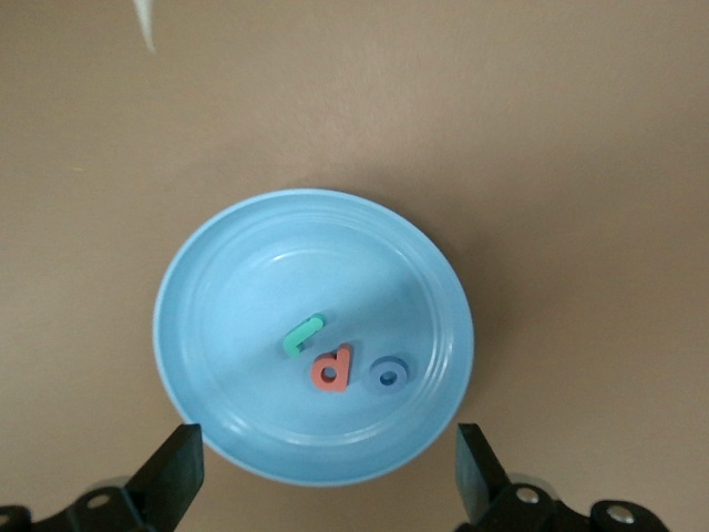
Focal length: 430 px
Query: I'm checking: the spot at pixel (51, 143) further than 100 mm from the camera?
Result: Yes
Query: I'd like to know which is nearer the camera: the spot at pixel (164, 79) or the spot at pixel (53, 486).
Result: The spot at pixel (164, 79)
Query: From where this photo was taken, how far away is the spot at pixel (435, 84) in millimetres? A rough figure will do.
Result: 250 mm
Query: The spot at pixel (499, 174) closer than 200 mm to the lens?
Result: No
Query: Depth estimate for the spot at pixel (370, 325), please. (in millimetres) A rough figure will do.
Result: 281 mm
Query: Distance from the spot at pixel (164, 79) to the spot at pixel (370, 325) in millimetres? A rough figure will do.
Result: 196 mm
